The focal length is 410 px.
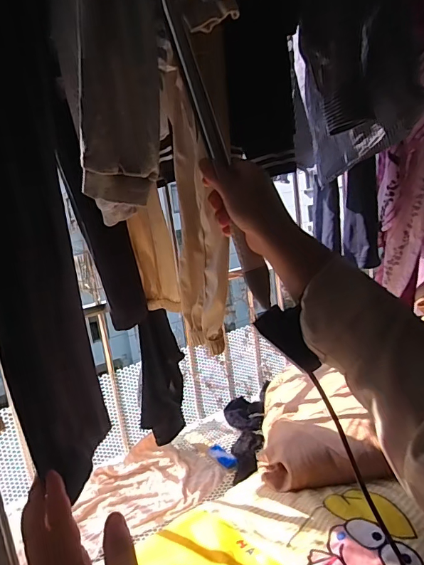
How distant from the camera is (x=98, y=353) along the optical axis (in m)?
1.047

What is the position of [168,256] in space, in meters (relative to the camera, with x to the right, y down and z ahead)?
(-0.097, -0.058, 0.907)

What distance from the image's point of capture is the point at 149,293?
37.43 inches

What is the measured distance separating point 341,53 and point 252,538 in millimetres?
770

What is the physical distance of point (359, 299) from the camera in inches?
13.45

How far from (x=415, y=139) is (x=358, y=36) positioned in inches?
19.17

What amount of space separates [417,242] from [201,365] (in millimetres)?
696

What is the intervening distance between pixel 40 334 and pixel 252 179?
25.2 centimetres

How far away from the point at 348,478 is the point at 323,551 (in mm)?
155

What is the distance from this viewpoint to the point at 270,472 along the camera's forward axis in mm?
738

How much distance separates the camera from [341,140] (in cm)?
79.4

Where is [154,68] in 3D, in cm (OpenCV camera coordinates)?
(-6.6, -24.8, 47.3)

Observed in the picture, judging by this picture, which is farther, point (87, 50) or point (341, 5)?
point (341, 5)

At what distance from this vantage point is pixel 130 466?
3.545ft

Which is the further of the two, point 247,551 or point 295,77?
point 295,77

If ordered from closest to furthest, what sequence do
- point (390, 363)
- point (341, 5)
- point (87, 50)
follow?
point (390, 363) < point (87, 50) < point (341, 5)

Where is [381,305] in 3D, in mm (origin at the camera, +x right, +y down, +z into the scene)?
(140, 19, 338)

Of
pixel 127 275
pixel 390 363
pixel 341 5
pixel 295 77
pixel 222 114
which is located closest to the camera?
pixel 390 363

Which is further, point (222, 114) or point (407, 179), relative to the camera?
point (407, 179)

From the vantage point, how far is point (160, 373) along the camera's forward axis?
102.7cm

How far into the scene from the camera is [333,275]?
350mm

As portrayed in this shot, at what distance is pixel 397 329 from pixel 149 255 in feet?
2.232

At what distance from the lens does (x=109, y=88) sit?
481 millimetres
